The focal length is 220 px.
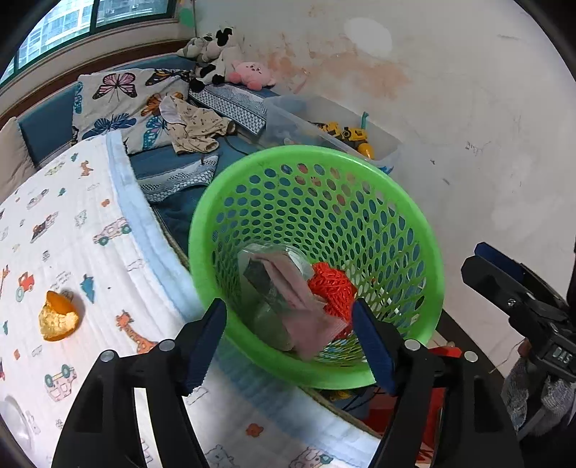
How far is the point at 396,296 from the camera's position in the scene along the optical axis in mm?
258

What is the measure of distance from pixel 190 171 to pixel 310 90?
599mm

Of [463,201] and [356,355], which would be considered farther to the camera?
[463,201]

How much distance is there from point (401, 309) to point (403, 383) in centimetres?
20.1

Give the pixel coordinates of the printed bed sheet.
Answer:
[71, 230]

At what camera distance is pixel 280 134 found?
0.662m

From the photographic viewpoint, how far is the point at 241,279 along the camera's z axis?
0.970ft

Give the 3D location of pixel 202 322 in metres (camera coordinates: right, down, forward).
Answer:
(-0.037, 0.034, 0.089)

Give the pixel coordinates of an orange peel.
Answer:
(58, 316)

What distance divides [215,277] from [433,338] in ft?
4.096

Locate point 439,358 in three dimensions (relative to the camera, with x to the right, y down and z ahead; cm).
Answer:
(6.2, 4.6, 6.6)

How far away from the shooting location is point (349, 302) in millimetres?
282

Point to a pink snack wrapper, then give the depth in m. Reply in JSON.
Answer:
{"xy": [298, 298], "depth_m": 0.206}

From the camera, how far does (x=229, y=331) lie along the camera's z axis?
14.2 centimetres

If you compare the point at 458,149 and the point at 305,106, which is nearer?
the point at 458,149

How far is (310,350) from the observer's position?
0.569 ft

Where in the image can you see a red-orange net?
(331, 287)

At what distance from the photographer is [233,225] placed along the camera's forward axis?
0.266 meters

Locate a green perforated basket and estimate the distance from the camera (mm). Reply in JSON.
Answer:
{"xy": [413, 223], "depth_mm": 247}

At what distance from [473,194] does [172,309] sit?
883mm

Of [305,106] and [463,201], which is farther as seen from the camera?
[305,106]

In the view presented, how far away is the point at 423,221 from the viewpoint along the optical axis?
237mm
